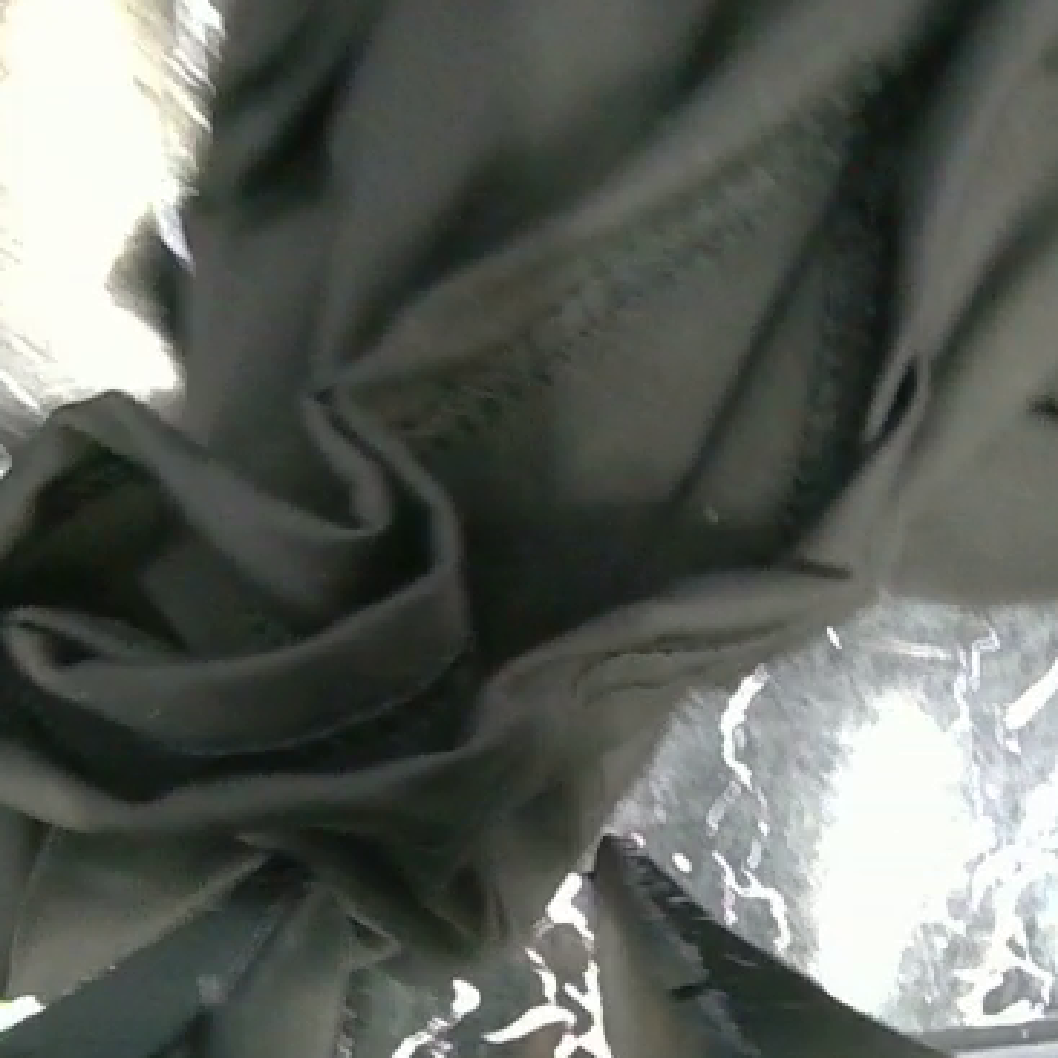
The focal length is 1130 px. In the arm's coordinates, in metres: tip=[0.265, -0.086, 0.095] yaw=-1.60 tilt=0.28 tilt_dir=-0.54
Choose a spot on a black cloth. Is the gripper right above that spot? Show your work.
Black cloth: at (635, 332)
Spot straight below the gripper: (470, 821)
Offset right in the picture ≈ 0.031 m
Offset up in the picture ≈ 0.050 m
Picture right, in the arm's axes = (cos(yaw), sin(yaw)) = (cos(-1.60), sin(-1.60)) = (-0.029, -1.000)
Picture up, in the arm's axes = (-sin(yaw), cos(yaw)) = (1.000, -0.029)
Move = offset right × picture right + offset up × picture up = 0.031 × (-0.029, -1.000) + 0.050 × (1.000, -0.029) = (0.049, -0.032) m
Goal = tip + move = (0.265, -0.086) + (0.049, -0.032) = (0.314, -0.118) m
Distance to move = √(0.049² + (-0.032)²) = 0.059 m
Lined up (within 0.02 m)? 0.059 ≥ 0.02, so no
